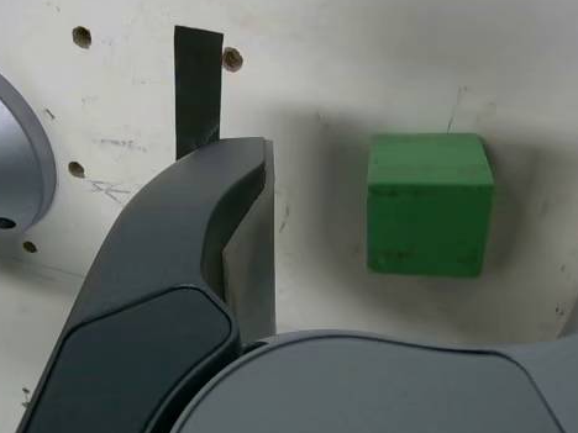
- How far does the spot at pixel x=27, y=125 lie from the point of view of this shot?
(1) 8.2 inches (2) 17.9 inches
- (1) 8.2 inches
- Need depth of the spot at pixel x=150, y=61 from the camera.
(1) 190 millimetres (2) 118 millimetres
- (1) 190 millimetres
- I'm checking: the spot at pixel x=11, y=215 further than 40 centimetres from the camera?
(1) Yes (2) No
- (2) No
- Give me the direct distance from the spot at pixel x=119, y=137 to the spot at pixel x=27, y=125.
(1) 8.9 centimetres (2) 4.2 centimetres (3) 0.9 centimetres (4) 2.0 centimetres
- (2) 4.2 centimetres
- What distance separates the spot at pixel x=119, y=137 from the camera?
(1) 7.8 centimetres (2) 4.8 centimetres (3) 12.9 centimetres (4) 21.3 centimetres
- (4) 21.3 centimetres
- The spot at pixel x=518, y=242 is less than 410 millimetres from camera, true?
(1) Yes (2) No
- (1) Yes
